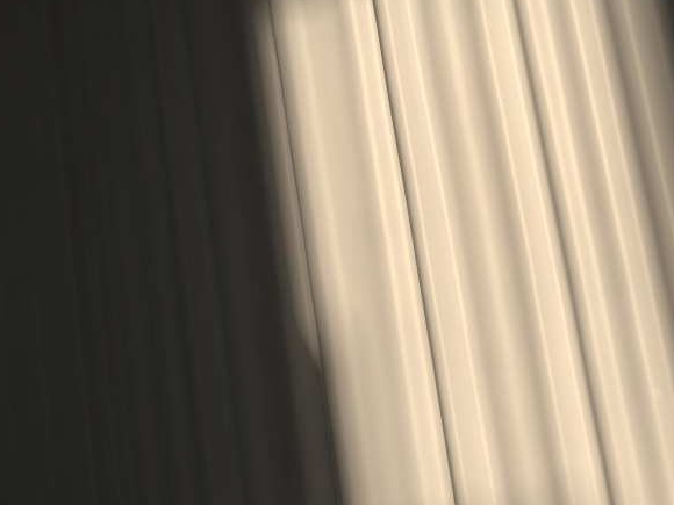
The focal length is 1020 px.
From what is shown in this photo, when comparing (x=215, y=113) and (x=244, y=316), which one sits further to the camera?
(x=215, y=113)

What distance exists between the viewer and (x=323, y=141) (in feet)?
17.1

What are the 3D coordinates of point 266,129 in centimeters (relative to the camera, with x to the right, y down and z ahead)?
(-36, -62, 539)

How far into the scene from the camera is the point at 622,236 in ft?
14.2

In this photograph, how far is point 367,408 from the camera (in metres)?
4.77

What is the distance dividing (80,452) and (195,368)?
977mm

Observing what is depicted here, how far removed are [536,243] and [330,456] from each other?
4.57 feet

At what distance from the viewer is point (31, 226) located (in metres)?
6.12

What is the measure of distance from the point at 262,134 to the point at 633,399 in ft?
7.63

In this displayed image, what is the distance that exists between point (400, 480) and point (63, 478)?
212 centimetres

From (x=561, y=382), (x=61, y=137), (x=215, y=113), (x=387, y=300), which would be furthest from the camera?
(x=61, y=137)

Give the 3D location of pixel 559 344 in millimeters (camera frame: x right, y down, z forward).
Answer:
(951, 394, 4413)

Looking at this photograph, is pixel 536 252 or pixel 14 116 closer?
pixel 536 252

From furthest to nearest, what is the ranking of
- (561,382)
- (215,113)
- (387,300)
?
(215,113) → (387,300) → (561,382)

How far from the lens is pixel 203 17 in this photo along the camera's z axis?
5.73 m

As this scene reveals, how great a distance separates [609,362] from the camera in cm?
424

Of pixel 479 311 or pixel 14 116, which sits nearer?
pixel 479 311

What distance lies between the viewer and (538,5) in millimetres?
4777

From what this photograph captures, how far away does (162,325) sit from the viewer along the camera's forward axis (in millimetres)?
5454

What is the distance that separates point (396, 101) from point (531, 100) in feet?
2.04

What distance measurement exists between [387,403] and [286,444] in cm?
57

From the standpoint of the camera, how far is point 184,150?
18.6 feet

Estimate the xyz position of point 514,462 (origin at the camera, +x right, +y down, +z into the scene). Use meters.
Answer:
(0.76, 0.90, 4.35)
